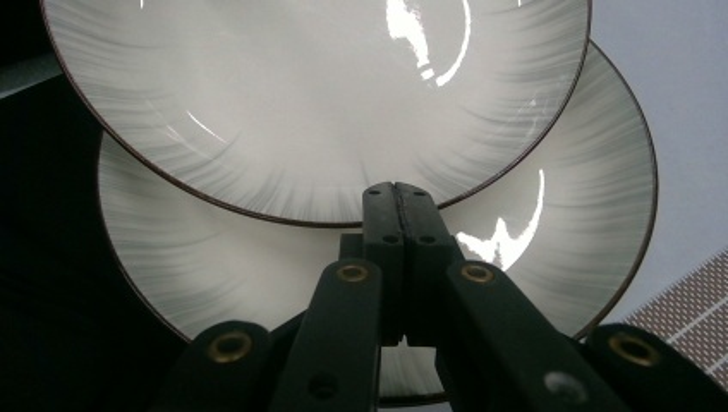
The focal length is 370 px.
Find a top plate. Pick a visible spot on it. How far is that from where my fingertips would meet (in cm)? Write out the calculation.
Where the fingertips would meet: at (392, 227), depth ≈ 11.2 cm
Top plate: at (284, 103), depth ≈ 15.4 cm
Forward = object depth - fingertip depth = 15.4 - 11.2 = 4.2 cm
Right of the fingertips ≈ -4.1 cm
Down from the fingertips ≈ -4.9 cm
Distance = sqrt(forward^2 + right^2 + down^2) = sqrt(4.2^2 + (-4.1)^2 + (-4.9)^2) = 7.6 cm
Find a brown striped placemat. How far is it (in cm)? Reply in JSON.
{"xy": [684, 315], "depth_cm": 13.2}
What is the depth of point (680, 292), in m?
0.136
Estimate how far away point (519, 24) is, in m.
0.153
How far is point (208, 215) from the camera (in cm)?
13.5
